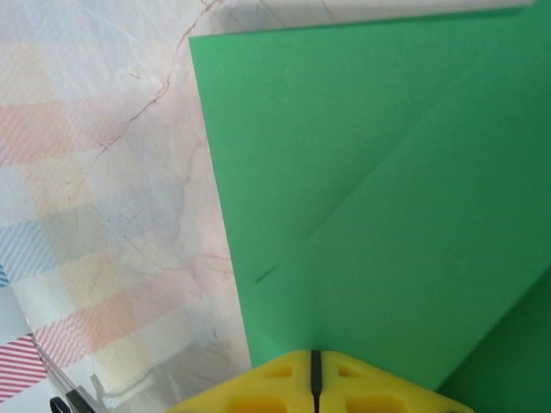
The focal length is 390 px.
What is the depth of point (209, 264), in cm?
12.2
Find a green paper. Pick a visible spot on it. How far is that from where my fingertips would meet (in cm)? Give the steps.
Where the fingertips would meet: at (316, 372), depth ≈ 9.3 cm
Green paper: at (410, 166), depth ≈ 5.9 cm
Forward = object depth − fingertip depth = 5.9 − 9.3 = -3.4 cm
Right of the fingertips ≈ 1.4 cm
Down from the fingertips ≈ -4.4 cm
Straight-line distance = √(forward² + right² + down²) = √((-3.4)² + 1.4² + (-4.4)²) = 5.7 cm
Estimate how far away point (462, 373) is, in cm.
6.5
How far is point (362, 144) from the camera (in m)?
0.064
